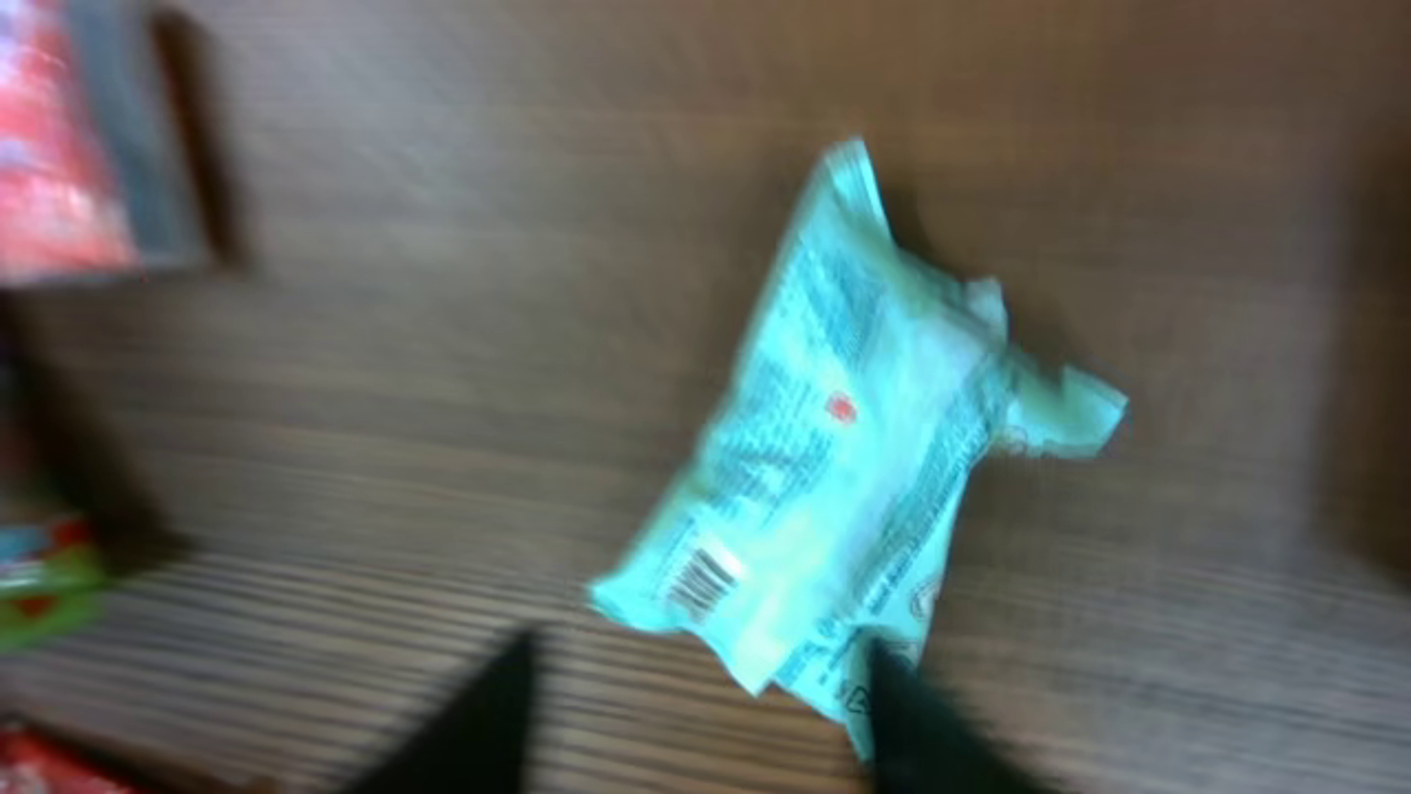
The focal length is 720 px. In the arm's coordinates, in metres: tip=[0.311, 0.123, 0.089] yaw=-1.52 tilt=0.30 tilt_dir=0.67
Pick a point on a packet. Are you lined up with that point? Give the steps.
Packet: pixel (785, 559)
Where the gripper would land: (749, 507)
Error right in the picture ≈ 0.008 m
Error up in the picture ≈ -0.010 m
Picture right, in the arm's axes = (cos(yaw), sin(yaw)) = (cos(-1.52), sin(-1.52)) = (0.051, -0.999)
Picture up, in the arm's axes = (-sin(yaw), cos(yaw)) = (0.999, 0.051)
Move = error right · picture right + error up · picture up = 0.008 · (0.051, -0.999) + (-0.010) · (0.999, 0.051) = (-0.010, -0.009) m
Goal = tip + move = (0.311, 0.123) + (-0.010, -0.009) = (0.301, 0.114) m
Distance to move = √((-0.010)² + (-0.009)²) = 0.013 m
Lined up (within 0.02 m)? 0.013 < 0.02, so yes
